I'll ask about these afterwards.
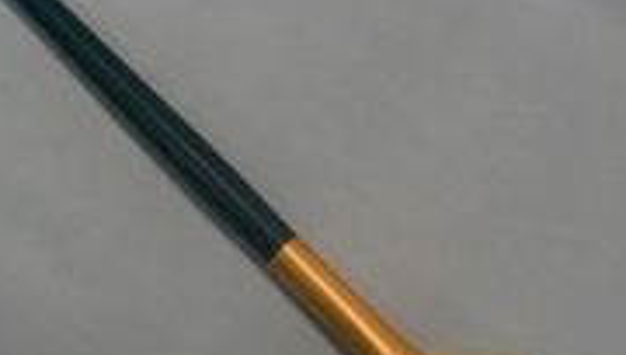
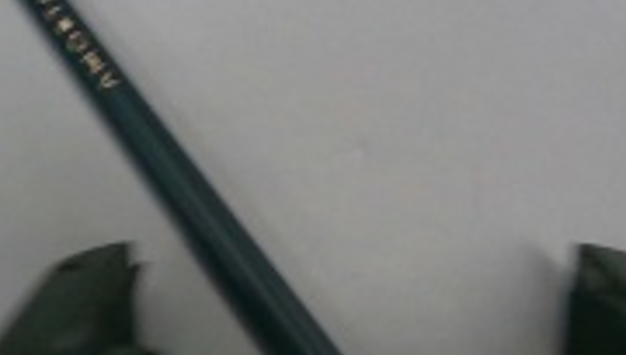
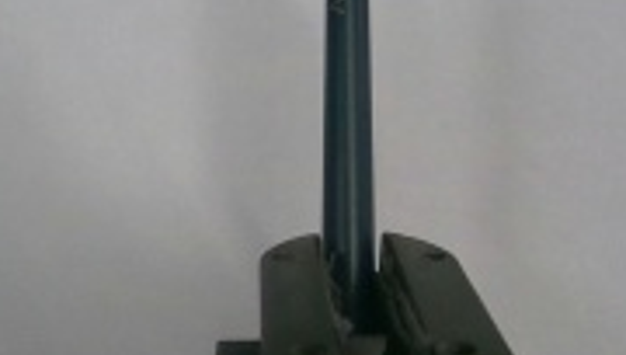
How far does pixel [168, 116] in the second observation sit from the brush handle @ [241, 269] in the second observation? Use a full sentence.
Pixel [168, 116] in the second observation lies at a distance from the brush handle @ [241, 269] in the second observation of about 2.6 cm.
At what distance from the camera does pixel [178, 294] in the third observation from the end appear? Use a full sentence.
The range from the camera to pixel [178, 294] in the third observation from the end is 13.6 cm.
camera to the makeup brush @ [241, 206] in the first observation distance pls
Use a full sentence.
The distance between the lens and the makeup brush @ [241, 206] in the first observation is 13.5 cm.
